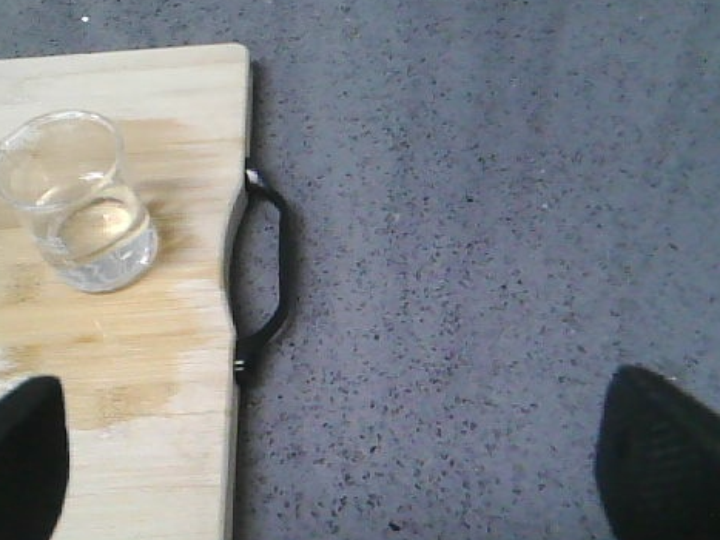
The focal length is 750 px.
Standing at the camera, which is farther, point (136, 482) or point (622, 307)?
point (622, 307)

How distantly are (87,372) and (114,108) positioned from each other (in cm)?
14.6

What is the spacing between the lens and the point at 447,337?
31.2cm

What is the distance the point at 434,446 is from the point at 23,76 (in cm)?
28.3

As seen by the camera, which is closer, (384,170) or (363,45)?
(384,170)

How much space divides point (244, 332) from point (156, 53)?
17.4cm

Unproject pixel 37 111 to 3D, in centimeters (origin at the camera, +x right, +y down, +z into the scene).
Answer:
(-16.2, -8.0, 37.5)

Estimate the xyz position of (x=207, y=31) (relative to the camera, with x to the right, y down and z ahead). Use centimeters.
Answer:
(-8.9, -13.9, 43.2)

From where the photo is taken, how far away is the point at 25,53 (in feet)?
1.406

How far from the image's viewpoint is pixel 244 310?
0.324m

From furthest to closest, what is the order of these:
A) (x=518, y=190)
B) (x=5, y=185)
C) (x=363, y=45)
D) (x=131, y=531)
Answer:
1. (x=363, y=45)
2. (x=518, y=190)
3. (x=5, y=185)
4. (x=131, y=531)

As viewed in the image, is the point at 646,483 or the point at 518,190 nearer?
the point at 646,483

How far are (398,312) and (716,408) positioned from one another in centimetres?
12.4

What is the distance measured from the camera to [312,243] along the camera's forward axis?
342 millimetres

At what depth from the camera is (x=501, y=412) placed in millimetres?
293

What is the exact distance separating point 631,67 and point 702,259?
0.410 feet

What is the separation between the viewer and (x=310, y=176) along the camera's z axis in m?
0.365

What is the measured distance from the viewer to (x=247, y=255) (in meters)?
0.341

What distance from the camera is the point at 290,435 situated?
0.291 meters

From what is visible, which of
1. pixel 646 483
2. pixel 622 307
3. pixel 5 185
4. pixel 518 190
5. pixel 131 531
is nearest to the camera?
pixel 646 483

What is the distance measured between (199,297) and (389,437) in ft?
0.309

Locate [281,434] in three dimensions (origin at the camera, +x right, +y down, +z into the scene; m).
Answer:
(-0.030, 0.062, 0.291)

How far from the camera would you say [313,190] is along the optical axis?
1.181 feet
